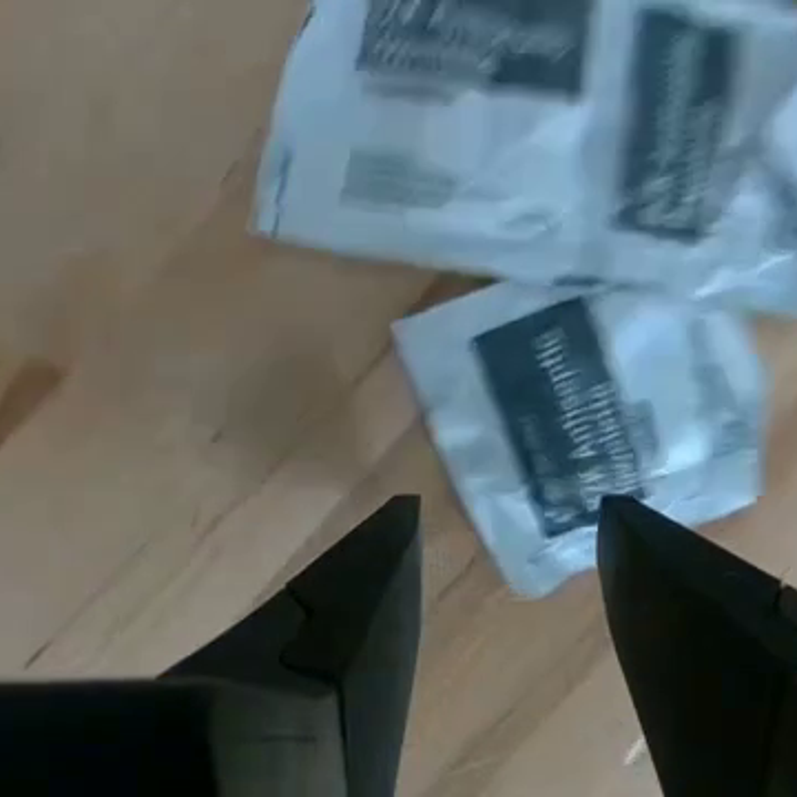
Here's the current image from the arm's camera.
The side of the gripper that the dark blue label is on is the right.
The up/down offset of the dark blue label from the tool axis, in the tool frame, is 1.0 centimetres up.
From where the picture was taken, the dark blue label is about 11.8 centimetres away.
